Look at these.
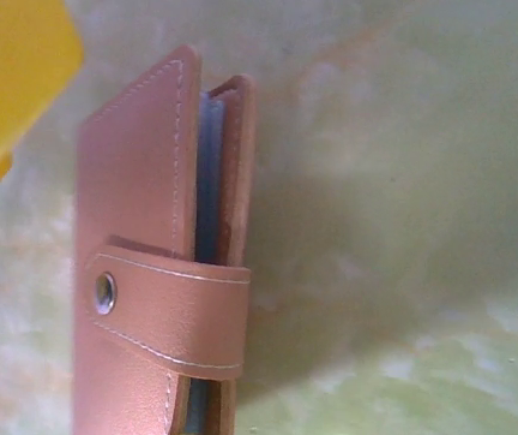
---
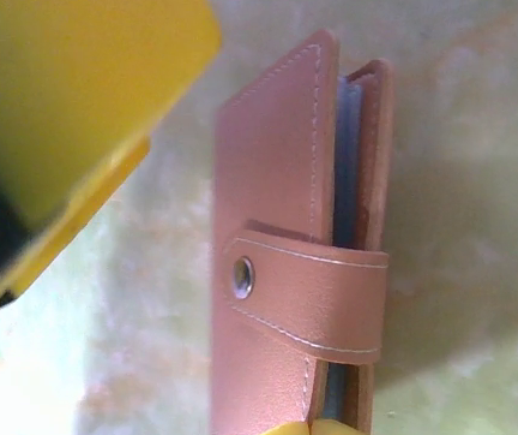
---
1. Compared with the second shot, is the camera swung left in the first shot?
No.
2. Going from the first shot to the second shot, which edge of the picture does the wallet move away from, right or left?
Left.
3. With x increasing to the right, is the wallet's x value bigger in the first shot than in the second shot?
No.
